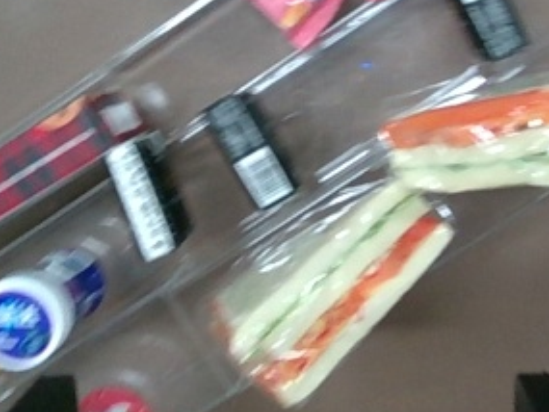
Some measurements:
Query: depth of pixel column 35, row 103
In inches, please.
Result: 24.4 in
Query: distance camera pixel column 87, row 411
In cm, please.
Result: 46.0 cm
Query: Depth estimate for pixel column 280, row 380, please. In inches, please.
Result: 14.2 in
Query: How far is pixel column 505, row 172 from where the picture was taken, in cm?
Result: 36.5 cm
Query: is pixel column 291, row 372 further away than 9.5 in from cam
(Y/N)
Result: Y
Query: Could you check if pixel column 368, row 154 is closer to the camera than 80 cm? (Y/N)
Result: Y
